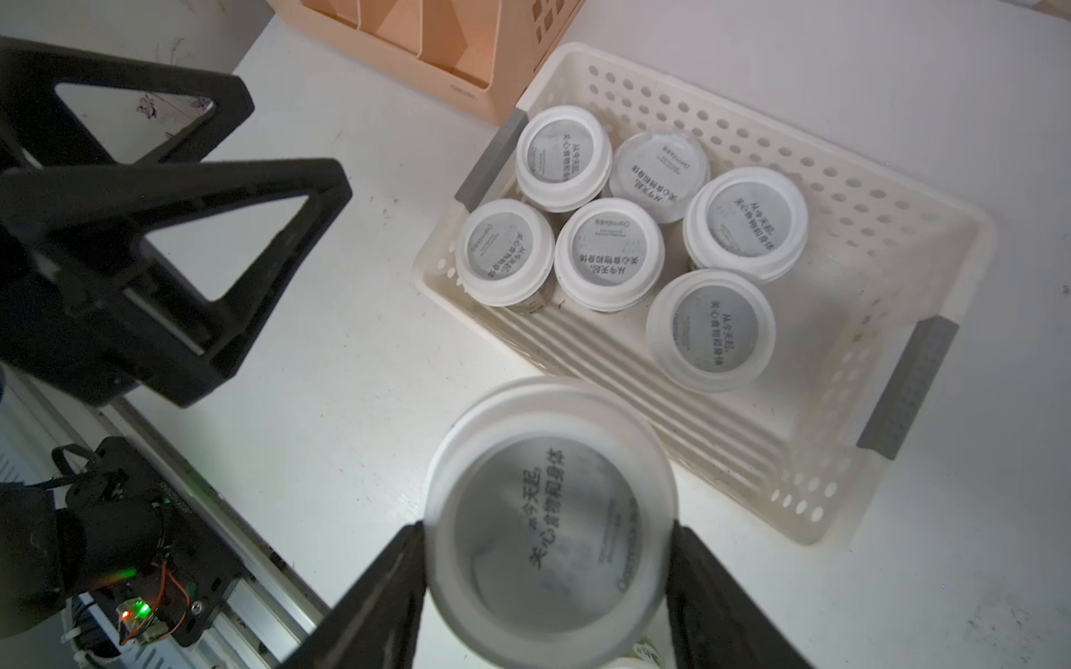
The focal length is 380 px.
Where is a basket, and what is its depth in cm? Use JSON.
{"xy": [794, 442], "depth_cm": 26.6}
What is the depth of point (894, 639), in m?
0.244
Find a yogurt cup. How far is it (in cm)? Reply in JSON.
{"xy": [712, 330], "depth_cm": 23.1}
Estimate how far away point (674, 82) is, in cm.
26.1
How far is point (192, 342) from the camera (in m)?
0.115
